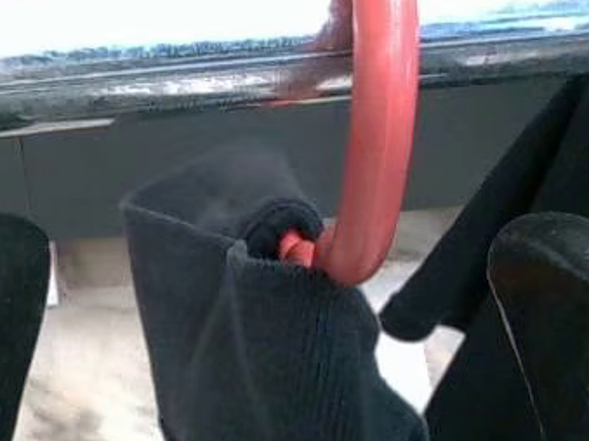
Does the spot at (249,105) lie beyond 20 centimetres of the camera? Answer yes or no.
no
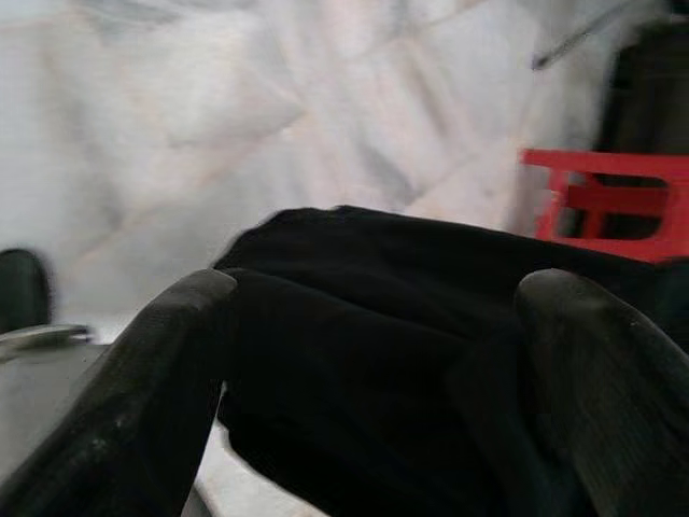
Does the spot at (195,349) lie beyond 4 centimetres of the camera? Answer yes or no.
yes
